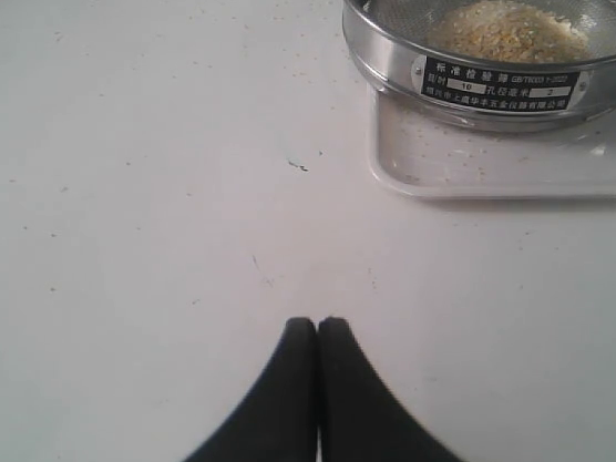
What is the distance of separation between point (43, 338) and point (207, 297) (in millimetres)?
75

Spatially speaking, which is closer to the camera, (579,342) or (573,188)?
(579,342)

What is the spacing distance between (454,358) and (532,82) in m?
0.116

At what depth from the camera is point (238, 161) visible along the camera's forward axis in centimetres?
32.5

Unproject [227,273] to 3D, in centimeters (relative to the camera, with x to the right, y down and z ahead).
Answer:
(-4.0, 2.1, 27.0)

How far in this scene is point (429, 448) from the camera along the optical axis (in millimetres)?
72

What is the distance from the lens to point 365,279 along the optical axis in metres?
0.260

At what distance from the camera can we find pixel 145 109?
1.208 ft

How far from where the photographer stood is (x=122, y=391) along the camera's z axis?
23.2 cm

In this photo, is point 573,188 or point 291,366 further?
point 573,188

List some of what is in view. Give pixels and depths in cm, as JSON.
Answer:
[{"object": "white tray", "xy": [454, 170], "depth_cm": 30.2}]

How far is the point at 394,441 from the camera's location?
7.3 centimetres

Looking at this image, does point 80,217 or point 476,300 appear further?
point 80,217

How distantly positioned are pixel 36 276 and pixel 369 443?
0.253m

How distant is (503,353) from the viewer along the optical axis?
229 mm

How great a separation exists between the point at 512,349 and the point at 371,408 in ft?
0.550

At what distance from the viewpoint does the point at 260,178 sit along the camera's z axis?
313 millimetres

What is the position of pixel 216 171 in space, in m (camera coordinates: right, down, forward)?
(-0.054, -0.035, 0.321)
